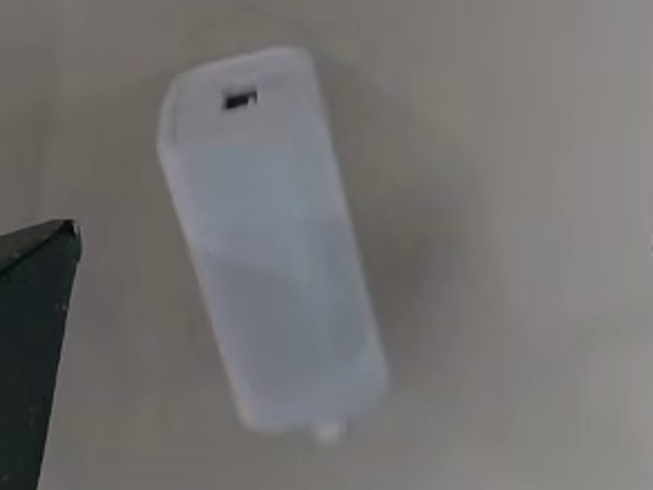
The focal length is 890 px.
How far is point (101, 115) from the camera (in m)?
0.136
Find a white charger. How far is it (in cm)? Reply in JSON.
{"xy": [269, 240], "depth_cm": 11.7}
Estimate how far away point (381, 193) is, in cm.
14.3
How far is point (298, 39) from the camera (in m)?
0.134
